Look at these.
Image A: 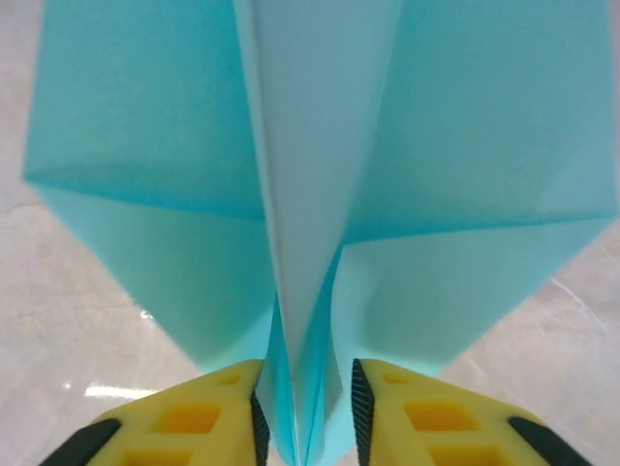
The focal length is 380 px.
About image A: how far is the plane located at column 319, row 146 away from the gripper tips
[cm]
6

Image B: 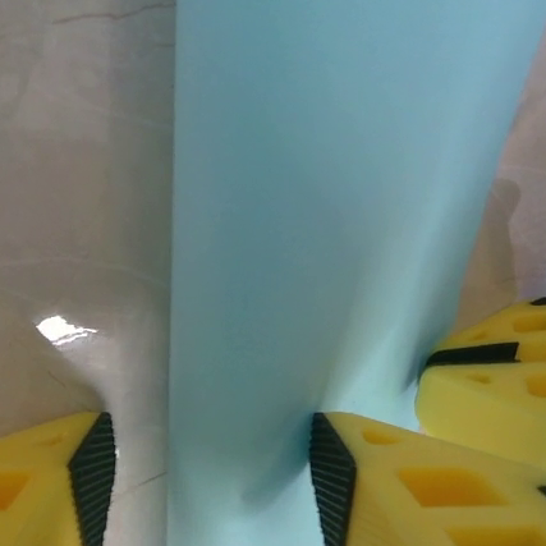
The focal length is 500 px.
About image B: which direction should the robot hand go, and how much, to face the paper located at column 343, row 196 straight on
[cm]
right by 2 / up by 4

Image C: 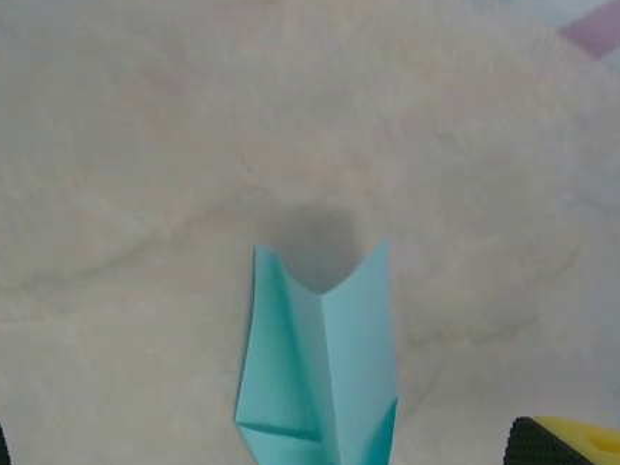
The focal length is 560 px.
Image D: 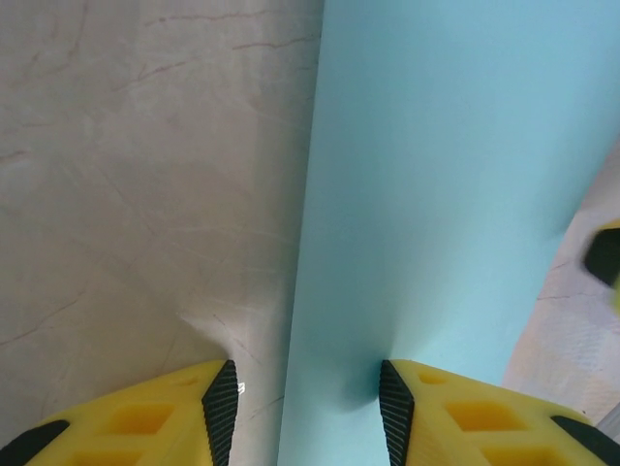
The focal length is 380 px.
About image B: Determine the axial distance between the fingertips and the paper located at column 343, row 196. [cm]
2

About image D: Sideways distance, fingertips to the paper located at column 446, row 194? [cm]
right by 4

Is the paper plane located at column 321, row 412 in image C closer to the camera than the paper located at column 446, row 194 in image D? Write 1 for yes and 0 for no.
0

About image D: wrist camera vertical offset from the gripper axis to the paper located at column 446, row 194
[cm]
up by 4

